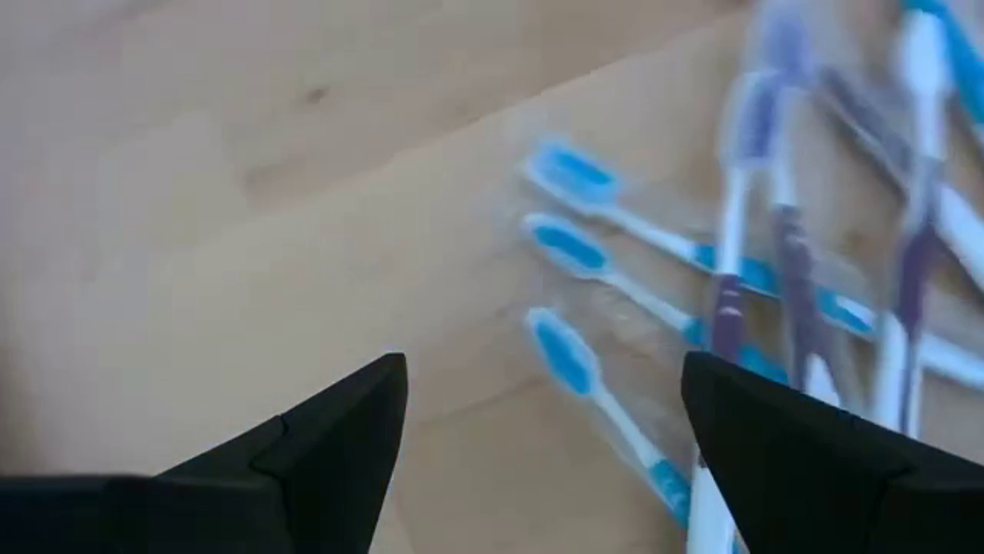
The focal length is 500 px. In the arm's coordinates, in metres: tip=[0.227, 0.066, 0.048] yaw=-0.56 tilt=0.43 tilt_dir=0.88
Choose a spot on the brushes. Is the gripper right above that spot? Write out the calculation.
Brushes: pixel (723, 293)
Going straight down, the gripper lands at: (516, 351)
Gap right in the picture ~ 0.066 m
Gap up in the picture ~ 0.019 m
Picture right, in the arm's axes = (cos(yaw), sin(yaw)) = (cos(-0.56), sin(-0.56)) = (0.847, -0.531)
Picture up, in the arm's axes = (-sin(yaw), cos(yaw)) = (0.531, 0.847)
Move = gap right * picture right + gap up * picture up = 0.066 * (0.847, -0.531) + 0.019 * (0.531, 0.847) = (0.066, -0.019) m
Goal = tip + move = (0.227, 0.066) + (0.066, -0.019) = (0.293, 0.047) m
Distance to move = sqrt(0.066**2 + (-0.019)**2) = 0.069 m
Lined up (within 0.02 m)? 0.069 >= 0.02, so no
